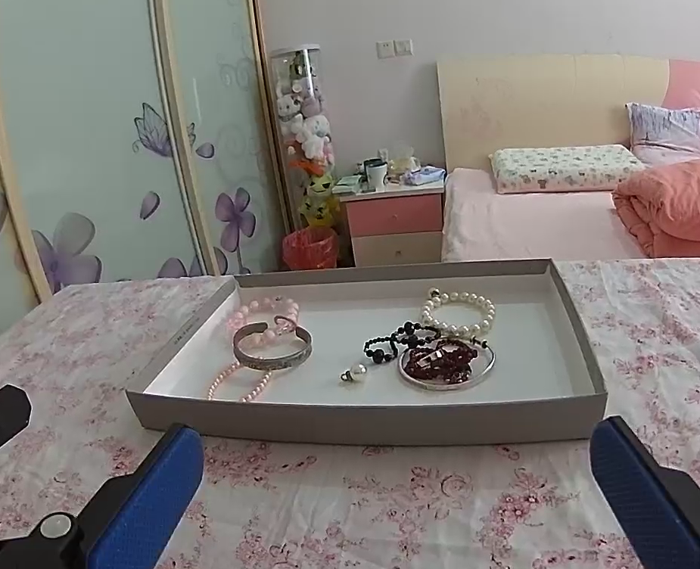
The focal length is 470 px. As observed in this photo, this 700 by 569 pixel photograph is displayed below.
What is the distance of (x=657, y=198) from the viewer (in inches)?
40.12

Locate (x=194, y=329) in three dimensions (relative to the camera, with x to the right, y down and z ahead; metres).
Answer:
(-0.143, 0.041, 0.413)

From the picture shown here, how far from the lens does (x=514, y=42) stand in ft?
6.381

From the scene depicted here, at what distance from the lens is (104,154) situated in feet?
4.076

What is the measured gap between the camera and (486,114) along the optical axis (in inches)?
80.96

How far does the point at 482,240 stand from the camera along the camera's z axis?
137.8 cm

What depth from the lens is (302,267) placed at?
2134 mm

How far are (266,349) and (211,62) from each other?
1.777 metres

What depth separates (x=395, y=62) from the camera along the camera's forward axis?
2121 mm

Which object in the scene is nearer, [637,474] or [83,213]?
[637,474]

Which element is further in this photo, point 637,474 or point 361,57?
point 361,57

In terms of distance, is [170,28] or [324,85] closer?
[170,28]

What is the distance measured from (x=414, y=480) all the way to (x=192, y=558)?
135 millimetres

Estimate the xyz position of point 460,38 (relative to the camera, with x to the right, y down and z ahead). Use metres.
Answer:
(0.510, -1.201, 2.000)

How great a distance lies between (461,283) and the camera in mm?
435

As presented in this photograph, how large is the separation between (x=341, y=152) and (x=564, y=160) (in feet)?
3.711

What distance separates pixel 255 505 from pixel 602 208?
5.311 ft

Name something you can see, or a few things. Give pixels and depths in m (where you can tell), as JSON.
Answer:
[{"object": "shallow grey tray", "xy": [369, 424], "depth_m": 0.268}, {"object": "silver bangle", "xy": [272, 349]}, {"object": "tablecloth", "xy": [399, 556], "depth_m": 0.202}]
